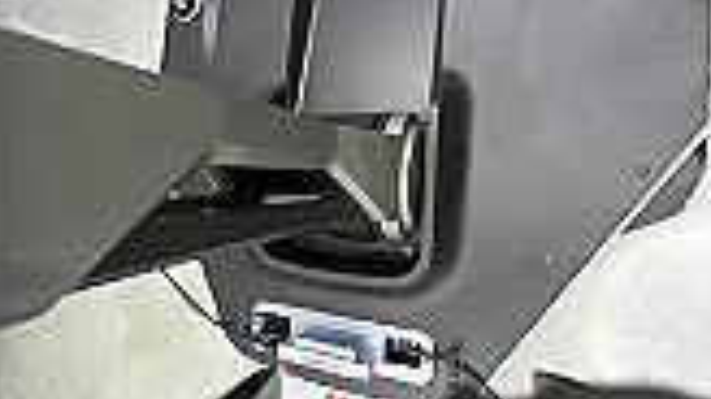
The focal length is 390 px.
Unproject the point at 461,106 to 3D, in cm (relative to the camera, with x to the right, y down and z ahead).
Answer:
(10.4, -9.1, 38.3)

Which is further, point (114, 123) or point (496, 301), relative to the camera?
point (496, 301)

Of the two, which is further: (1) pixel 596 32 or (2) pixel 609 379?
(2) pixel 609 379

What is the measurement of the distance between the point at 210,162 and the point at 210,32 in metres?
0.445

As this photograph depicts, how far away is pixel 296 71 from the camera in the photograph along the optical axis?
50.3 cm

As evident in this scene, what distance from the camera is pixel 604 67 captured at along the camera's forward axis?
34.4 centimetres

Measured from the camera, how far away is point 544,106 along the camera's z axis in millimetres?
359

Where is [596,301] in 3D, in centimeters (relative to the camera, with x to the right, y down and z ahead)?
(36.4, 15.5, 59.3)

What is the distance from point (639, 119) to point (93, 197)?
1.284 feet

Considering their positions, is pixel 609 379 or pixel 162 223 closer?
pixel 162 223

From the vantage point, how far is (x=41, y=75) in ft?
0.361

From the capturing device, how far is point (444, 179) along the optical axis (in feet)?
1.253

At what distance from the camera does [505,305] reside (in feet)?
1.176

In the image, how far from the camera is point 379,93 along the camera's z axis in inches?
18.05

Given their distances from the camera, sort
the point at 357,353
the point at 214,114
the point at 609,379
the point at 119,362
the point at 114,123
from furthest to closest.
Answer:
1. the point at 119,362
2. the point at 609,379
3. the point at 357,353
4. the point at 214,114
5. the point at 114,123

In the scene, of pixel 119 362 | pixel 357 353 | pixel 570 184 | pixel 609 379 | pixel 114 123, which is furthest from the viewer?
pixel 119 362

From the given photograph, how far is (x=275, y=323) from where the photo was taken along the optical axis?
45.7cm

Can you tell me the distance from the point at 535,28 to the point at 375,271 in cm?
27.9

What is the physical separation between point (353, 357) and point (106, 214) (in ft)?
1.006

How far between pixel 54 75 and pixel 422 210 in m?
0.298

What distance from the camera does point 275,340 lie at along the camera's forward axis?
44.7 centimetres

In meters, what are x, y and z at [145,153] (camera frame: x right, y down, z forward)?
(-0.073, -0.016, 0.136)
